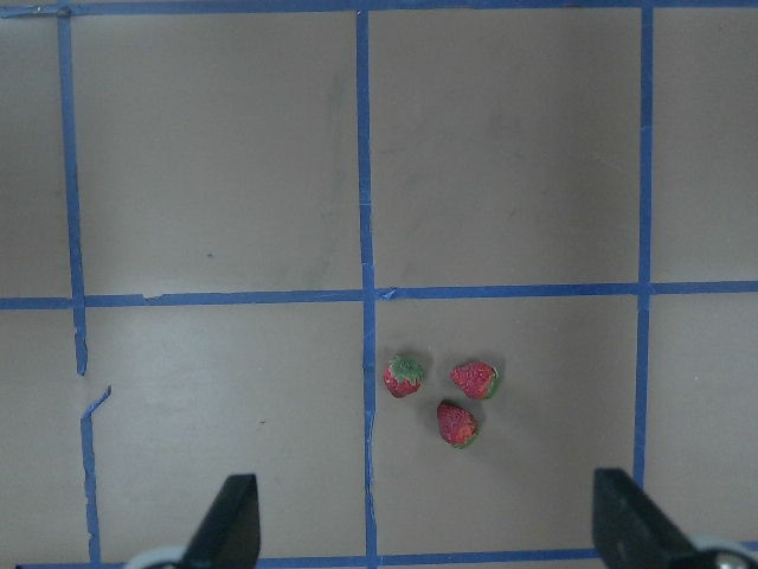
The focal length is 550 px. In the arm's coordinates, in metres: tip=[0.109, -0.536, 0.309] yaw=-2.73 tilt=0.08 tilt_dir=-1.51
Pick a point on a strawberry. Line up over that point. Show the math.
Strawberry: pixel (404, 376)
Going straight down, the gripper lands at: (388, 344)
Gap right in the image: about 0.012 m
Gap up in the image: about -0.023 m
Image right, in the arm's axes = (cos(yaw), sin(yaw)) = (cos(-2.73), sin(-2.73)) = (-0.916, -0.400)
Image up, in the arm's axes = (-sin(yaw), cos(yaw)) = (0.400, -0.916)
Move = gap right * image right + gap up * image up = 0.012 * (-0.916, -0.400) + (-0.023) * (0.400, -0.916) = (-0.020, 0.016) m
New position = tip + move = (0.109, -0.536) + (-0.020, 0.016) = (0.089, -0.520) m
Distance to move = sqrt((-0.020)^2 + 0.016^2) = 0.026 m
Lined up to begin with (within 0.02 m)? 0.026 >= 0.02, so no
